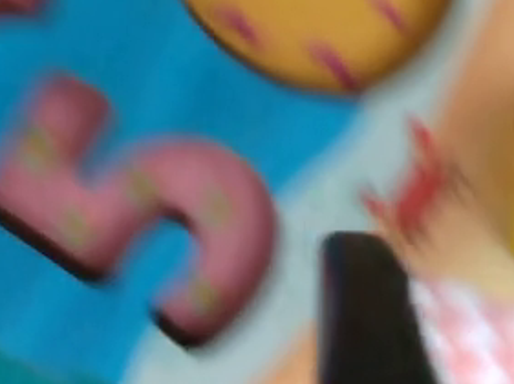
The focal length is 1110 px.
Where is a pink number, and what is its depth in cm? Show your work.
Position in the image: (192, 181)
Edges: (88, 279), (180, 140)
Size in pixels = sqrt((180 - 88)^2 + (279 - 140)^2) = 167 px
Actual size ≈ 2.2 cm
Distance from the camera = focal length * actual size / size in pixels = 1110 * 2.2 / 167 = 14.6 cm
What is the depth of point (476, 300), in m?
0.145
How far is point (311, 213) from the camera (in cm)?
13.7
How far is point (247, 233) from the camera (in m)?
0.138
